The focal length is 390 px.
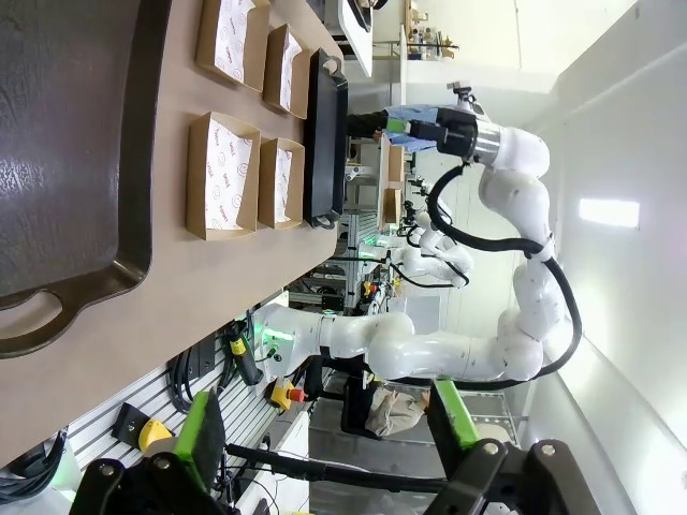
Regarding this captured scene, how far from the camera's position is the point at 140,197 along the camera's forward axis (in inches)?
12.16

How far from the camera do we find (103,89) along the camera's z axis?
0.261 metres

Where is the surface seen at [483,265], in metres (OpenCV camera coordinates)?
(1.740, 0.003, 4.395)

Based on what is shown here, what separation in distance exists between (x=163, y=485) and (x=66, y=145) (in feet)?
0.881

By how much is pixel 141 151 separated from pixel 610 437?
316.1cm

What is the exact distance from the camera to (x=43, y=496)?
29.6 centimetres

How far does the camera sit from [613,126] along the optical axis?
2534 mm

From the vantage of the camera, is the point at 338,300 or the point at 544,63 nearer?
the point at 338,300

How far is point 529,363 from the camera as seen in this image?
0.780 m

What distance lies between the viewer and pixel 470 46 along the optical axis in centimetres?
426.5

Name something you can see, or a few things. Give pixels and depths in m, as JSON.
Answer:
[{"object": "slatted panel", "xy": [99, 439], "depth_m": 0.441}, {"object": "red stop button", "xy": [281, 396], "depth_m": 1.073}]

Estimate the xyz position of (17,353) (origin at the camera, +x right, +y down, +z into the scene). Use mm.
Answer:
(-201, 56, 182)

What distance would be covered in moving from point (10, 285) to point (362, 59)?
1.507 m

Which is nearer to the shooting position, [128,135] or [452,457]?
[452,457]

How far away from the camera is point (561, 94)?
367.4cm

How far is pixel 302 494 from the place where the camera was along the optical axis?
1.214m

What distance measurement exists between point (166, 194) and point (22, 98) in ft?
0.663

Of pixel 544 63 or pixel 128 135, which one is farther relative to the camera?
pixel 544 63
